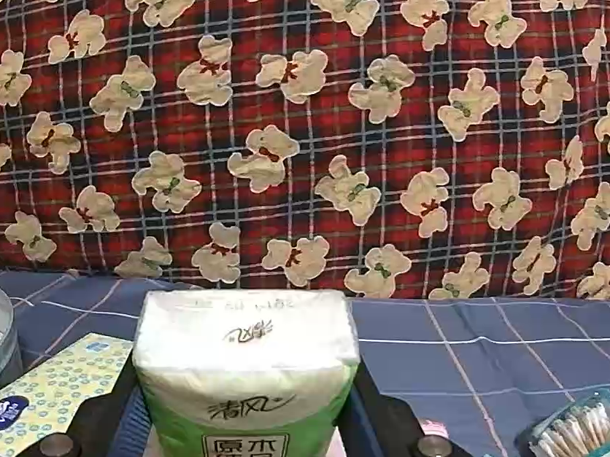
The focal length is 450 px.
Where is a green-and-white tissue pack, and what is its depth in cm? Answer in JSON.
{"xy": [246, 377], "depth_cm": 9.0}
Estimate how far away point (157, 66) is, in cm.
44.5
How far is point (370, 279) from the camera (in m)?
0.504
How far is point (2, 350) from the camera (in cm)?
24.2
